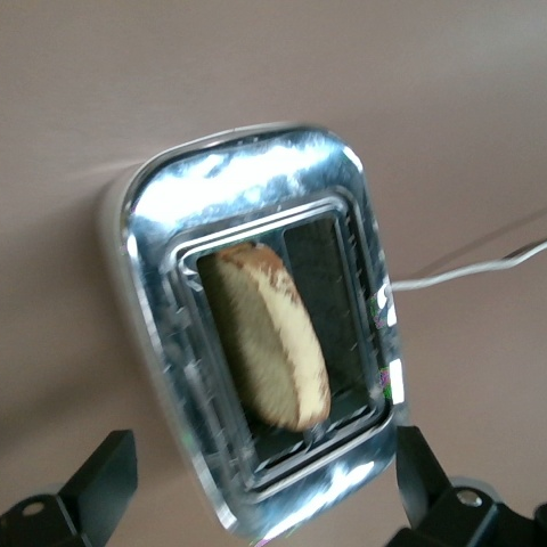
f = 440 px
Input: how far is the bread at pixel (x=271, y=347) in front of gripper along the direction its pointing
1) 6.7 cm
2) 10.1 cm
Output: 1
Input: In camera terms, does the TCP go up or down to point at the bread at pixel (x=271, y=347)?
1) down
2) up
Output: 2
